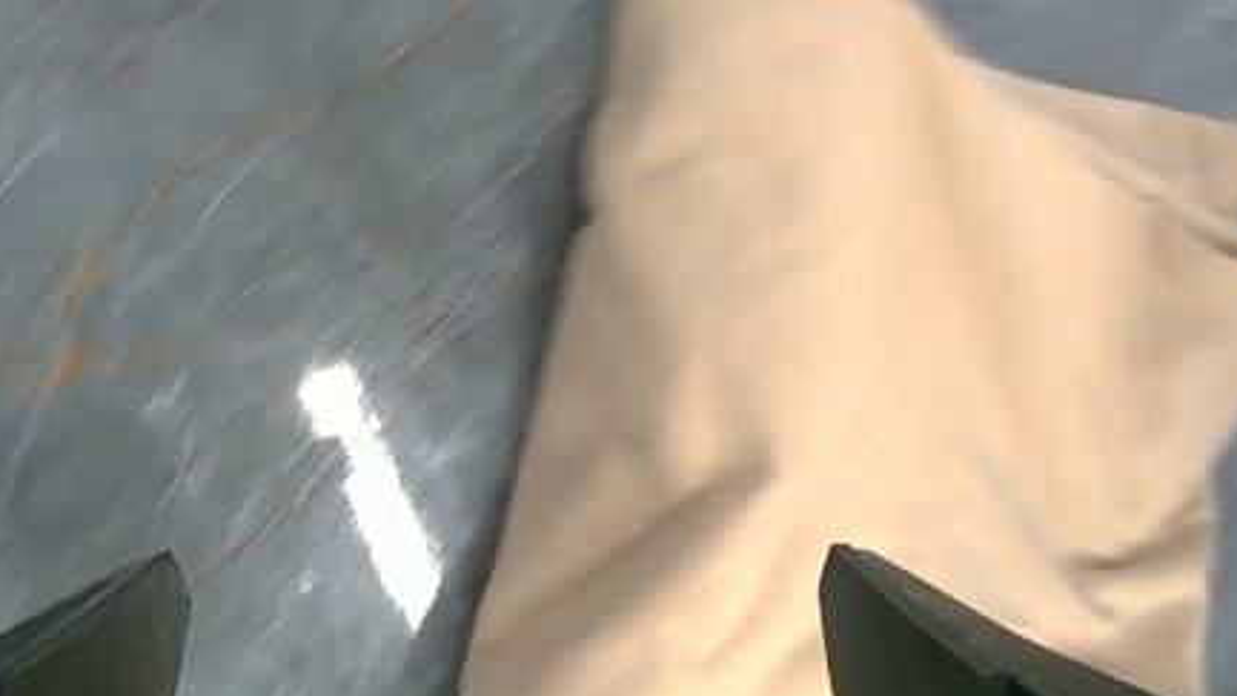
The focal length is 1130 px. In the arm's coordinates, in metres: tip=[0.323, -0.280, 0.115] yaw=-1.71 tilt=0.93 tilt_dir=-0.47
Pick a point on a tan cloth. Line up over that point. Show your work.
Tan cloth: at (937, 310)
Where the gripper would land: (313, 516)
Offset right in the image ≈ 0.145 m
Offset up in the image ≈ 0.047 m
Image right, in the arm's axes = (cos(yaw), sin(yaw)) = (cos(-1.71), sin(-1.71)) = (-0.139, -0.990)
Image up, in the arm's axes = (-sin(yaw), cos(yaw)) = (0.990, -0.139)
Move = offset right × image right + offset up × image up = 0.145 × (-0.139, -0.990) + 0.047 × (0.990, -0.139) = (0.026, -0.150) m
Goal = tip + move = (0.323, -0.280) + (0.026, -0.150) = (0.349, -0.430) m
Distance to move = √(0.026² + (-0.150)²) = 0.152 m
Already lined up (within 0.02 m)? 0.152 ≥ 0.02, so no
